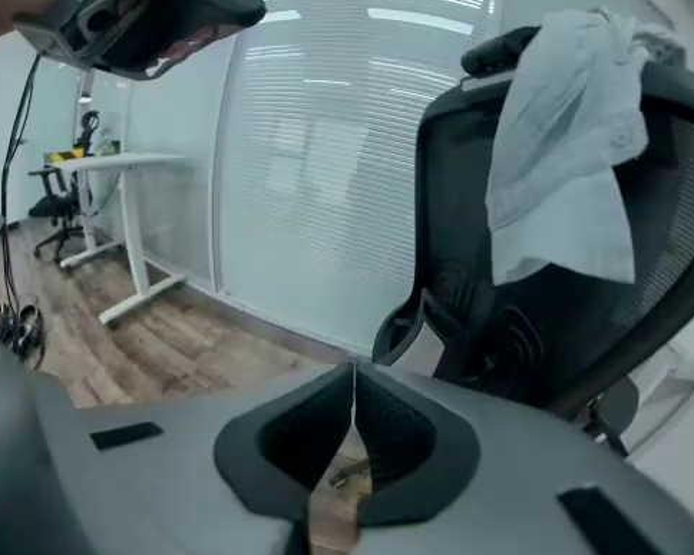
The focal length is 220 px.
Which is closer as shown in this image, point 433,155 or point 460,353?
point 460,353

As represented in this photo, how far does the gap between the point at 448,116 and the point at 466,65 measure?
0.11 meters

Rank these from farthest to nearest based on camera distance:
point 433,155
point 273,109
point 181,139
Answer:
point 181,139 > point 273,109 > point 433,155

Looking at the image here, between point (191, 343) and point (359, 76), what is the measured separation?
60.88 inches

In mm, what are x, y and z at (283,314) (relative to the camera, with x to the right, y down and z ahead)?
(-351, 208, 1183)

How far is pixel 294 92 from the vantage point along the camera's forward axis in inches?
26.91

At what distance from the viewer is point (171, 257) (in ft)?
4.22

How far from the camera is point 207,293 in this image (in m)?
1.25

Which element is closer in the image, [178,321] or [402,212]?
[402,212]

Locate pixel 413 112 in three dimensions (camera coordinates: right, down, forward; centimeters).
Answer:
(23.5, -58.1, 62.3)

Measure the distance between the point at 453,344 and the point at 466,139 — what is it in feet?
1.05

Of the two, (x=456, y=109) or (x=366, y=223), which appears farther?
(x=366, y=223)

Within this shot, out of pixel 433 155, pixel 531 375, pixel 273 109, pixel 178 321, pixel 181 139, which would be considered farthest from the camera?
pixel 178 321

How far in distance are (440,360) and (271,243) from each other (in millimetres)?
900

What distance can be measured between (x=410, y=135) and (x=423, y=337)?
27.04 inches

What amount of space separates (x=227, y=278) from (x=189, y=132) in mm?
846

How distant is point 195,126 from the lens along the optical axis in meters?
0.85

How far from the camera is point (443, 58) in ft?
1.64

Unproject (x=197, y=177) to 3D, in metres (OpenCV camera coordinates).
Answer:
(-0.814, -0.519, 0.969)

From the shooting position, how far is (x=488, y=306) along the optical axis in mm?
313

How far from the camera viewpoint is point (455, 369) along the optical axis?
32.0 centimetres

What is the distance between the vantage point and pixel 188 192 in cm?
102.6

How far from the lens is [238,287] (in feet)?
3.91
